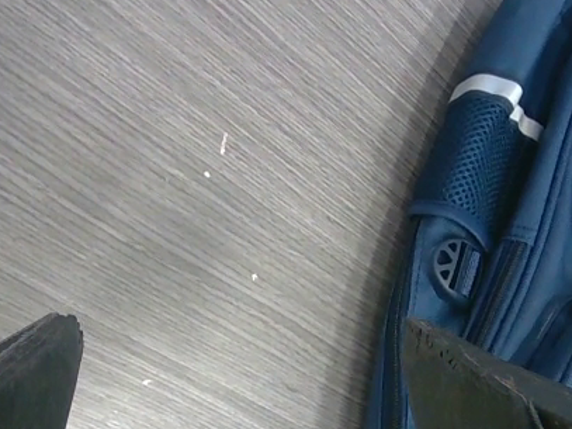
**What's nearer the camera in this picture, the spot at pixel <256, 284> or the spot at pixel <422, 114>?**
the spot at pixel <256, 284>

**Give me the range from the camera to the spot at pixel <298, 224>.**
28.9 cm

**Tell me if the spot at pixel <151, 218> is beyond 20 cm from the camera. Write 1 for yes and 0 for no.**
1

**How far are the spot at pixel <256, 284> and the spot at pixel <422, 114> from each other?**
14.4 cm

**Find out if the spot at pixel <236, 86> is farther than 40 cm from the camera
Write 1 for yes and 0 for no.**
0

